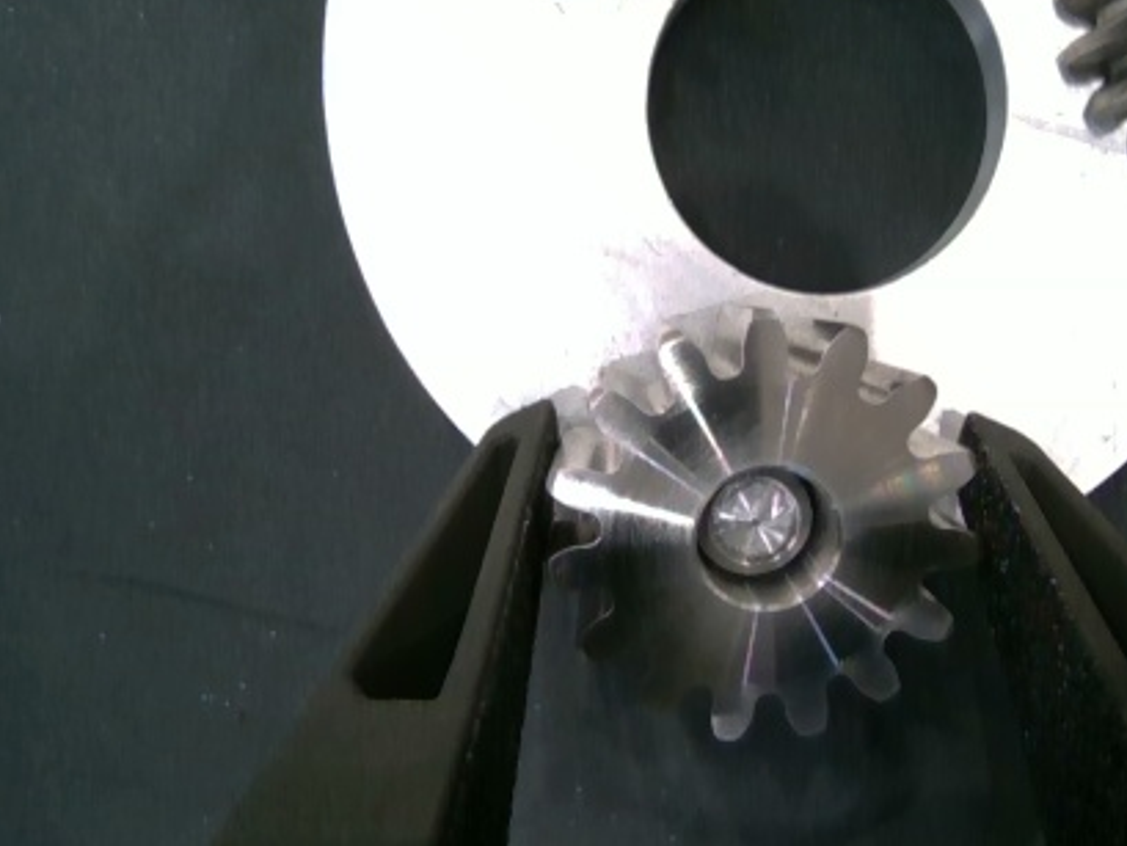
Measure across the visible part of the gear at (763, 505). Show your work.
Physical size ≈ 4.5 cm
Edges: (763, 312), (763, 695)
Size in the image = 695 - 312 = 383 px
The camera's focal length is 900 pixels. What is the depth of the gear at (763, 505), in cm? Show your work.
Distance from the camera = focal length × physical size / size in the image = 900 × 4.5 / 383 = 10.6 cm
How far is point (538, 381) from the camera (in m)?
0.13
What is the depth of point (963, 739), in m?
0.15
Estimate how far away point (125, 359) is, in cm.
13.1
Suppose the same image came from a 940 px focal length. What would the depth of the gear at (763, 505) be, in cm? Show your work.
Distance from the camera = focal length × physical size / size in the image = 940 × 4.5 / 383 = 11.0 cm
